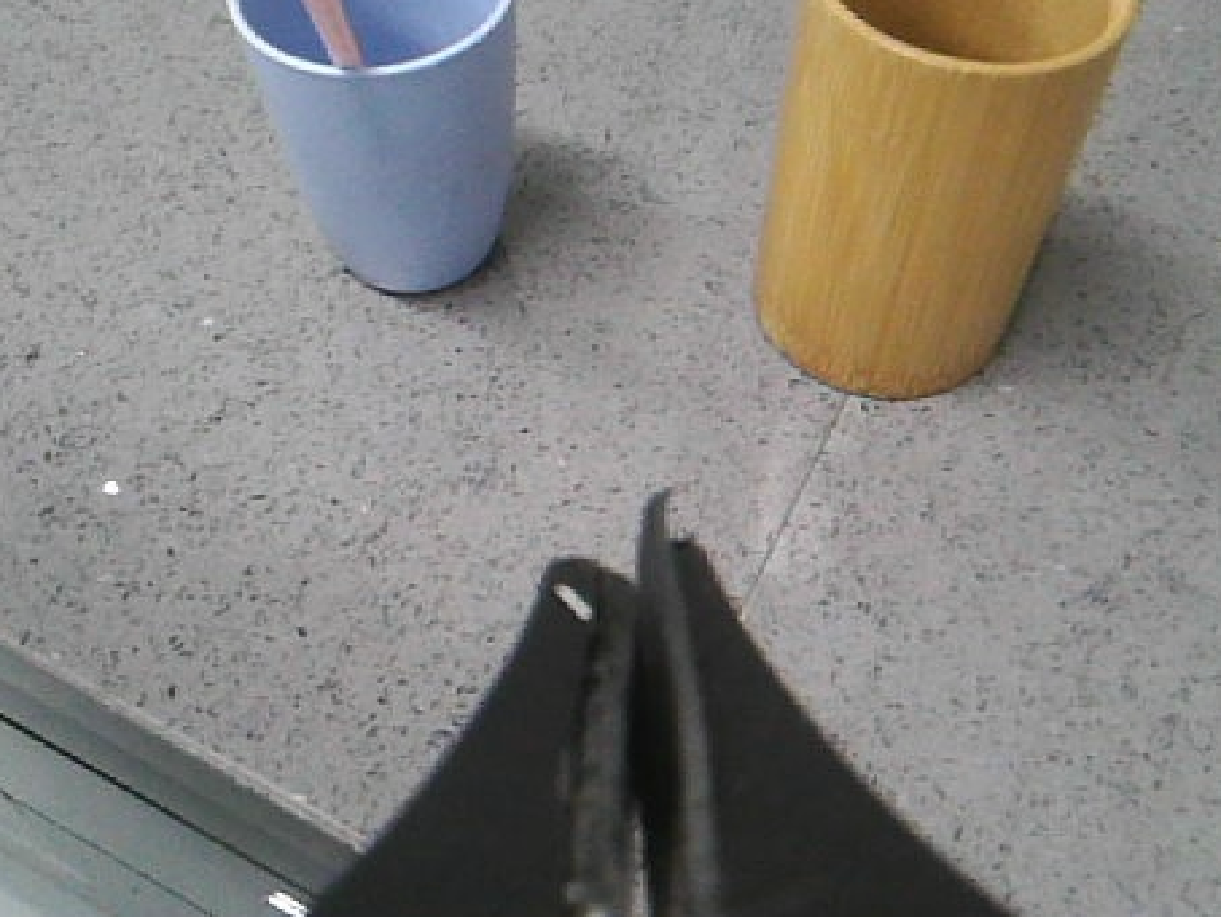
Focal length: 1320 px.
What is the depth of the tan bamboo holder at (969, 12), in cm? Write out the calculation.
Actual size: about 7.7 cm
Edges: (790, 79), (1061, 191)
Apparent size = sqrt((1061 - 790)^2 + (191 - 79)^2) = 293 px
Distance from the camera = focal length * actual size / apparent size = 1320 * 7.7 / 293 = 34.7 cm
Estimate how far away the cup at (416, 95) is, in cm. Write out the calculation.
Actual size: about 6.9 cm
Edges: (262, 95), (512, 95)
Apparent size = 512 - 262 = 250 px
Distance from the camera = focal length * actual size / apparent size = 1320 * 6.9 / 250 = 36.4 cm
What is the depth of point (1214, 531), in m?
0.376
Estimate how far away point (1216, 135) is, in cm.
48.3
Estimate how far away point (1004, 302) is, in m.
0.386
